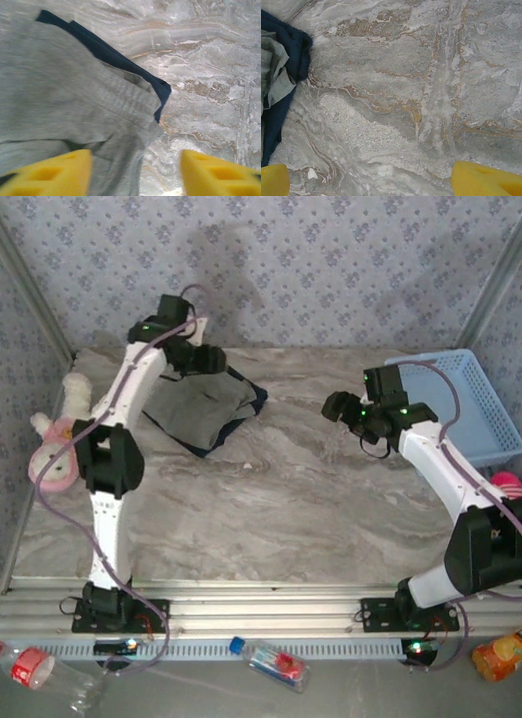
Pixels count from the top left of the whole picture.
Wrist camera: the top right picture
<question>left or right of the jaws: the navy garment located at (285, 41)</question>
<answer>left</answer>
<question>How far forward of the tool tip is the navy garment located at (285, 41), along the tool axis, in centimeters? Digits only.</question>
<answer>27.6</answer>
